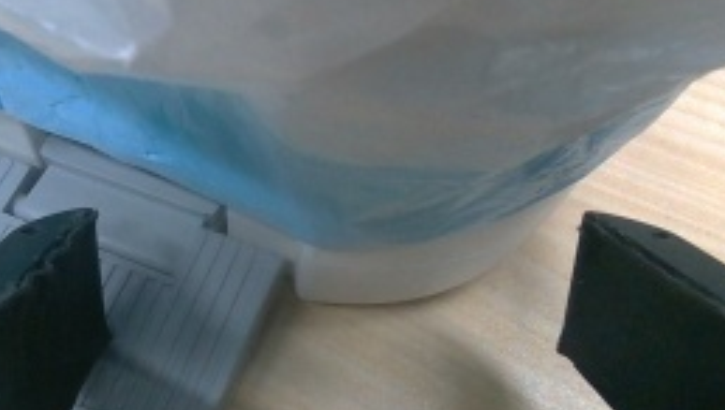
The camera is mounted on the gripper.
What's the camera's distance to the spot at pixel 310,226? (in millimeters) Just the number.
75
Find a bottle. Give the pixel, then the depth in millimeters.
Bottle not visible.
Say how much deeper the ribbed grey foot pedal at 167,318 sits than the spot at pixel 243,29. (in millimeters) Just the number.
43
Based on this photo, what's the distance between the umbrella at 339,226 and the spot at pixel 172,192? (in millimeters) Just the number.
Umbrella not found.
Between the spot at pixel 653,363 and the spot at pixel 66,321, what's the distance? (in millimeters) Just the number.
73
